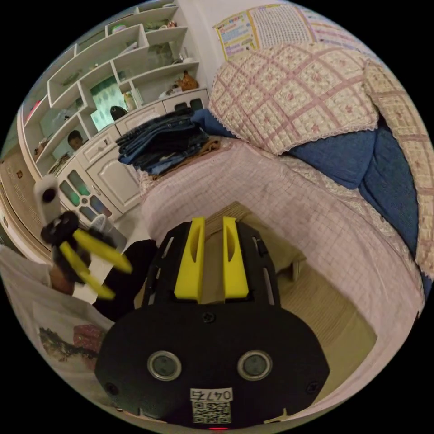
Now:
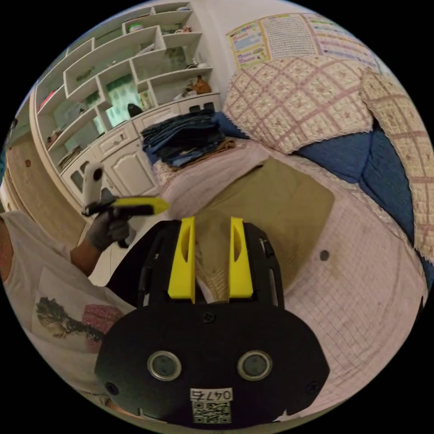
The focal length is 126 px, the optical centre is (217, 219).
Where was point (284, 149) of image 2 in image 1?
[273, 150]
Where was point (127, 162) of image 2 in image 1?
[113, 168]
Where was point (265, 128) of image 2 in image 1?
[252, 125]
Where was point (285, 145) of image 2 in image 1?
[275, 145]
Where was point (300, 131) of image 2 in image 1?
[292, 129]
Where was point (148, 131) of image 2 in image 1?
[122, 139]
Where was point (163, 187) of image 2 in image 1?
[143, 198]
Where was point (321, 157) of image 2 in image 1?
[316, 159]
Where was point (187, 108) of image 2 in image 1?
[172, 106]
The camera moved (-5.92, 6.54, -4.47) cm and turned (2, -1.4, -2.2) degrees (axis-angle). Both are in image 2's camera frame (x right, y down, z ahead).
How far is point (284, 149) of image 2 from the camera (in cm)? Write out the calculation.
Same point in image 1: (273, 150)
Lens distortion: too large to triangulate
Depth by eye ~ 48.5 cm
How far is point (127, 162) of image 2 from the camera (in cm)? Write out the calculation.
Same point in image 1: (113, 168)
Lens distortion: too large to triangulate
Depth by eye ~ 96.0 cm
